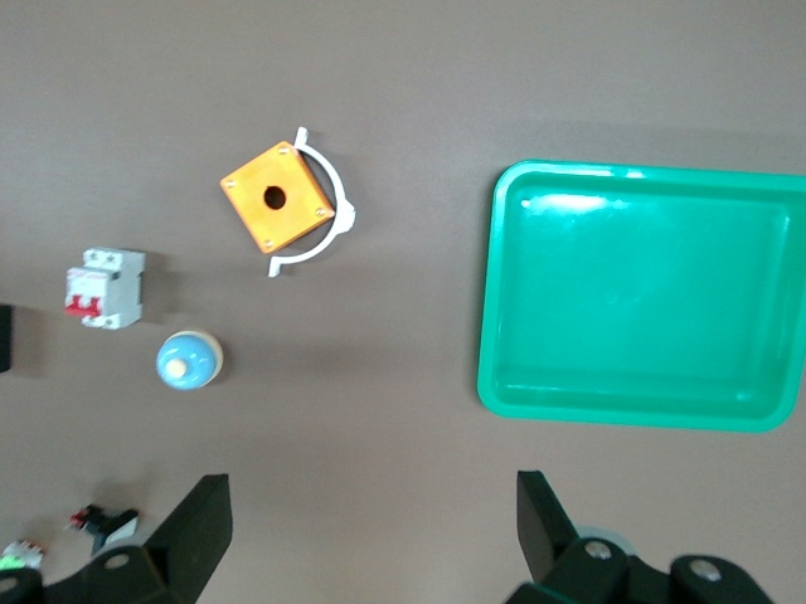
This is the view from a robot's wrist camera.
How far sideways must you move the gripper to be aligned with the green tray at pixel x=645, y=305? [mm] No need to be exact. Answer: Right 267 mm
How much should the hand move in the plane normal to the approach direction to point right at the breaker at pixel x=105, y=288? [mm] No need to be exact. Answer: Left 272 mm and up 39 mm
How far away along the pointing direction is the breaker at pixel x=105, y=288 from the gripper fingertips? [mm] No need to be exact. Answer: ~305 mm
